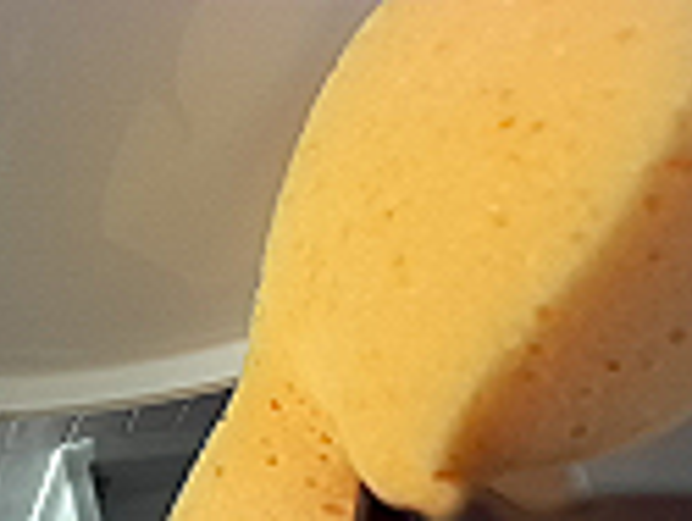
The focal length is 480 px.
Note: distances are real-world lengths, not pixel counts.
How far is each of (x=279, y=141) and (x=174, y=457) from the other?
0.749 m

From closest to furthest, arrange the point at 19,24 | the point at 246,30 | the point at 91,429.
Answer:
the point at 19,24 < the point at 246,30 < the point at 91,429

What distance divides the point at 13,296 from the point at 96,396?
0.053 m

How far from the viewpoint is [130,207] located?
7.08 inches

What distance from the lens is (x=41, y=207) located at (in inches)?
6.57

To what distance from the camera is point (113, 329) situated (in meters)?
0.199

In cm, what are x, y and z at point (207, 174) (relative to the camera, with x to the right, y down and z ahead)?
(-5.4, -3.3, 18.5)

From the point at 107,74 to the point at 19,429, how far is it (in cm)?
64.2

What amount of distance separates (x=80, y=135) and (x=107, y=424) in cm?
66.1

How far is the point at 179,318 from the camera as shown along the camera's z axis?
0.688 ft

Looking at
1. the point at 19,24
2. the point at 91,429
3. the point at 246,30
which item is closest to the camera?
the point at 19,24

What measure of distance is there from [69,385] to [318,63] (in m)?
0.165

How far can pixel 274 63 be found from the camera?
0.174 meters

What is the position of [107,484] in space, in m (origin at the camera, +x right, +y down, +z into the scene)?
(-0.371, 0.349, 0.734)

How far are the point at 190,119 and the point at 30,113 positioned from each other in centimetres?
5.0

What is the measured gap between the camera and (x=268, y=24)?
0.167m

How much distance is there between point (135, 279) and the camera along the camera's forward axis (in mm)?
194

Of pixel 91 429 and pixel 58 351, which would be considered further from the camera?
pixel 91 429

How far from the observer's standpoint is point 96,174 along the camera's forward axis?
0.555 feet

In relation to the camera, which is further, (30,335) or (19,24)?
(30,335)

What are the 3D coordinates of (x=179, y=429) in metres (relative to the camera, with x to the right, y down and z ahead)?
(-0.280, 0.284, 0.801)

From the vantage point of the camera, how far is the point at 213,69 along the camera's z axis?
0.547 ft
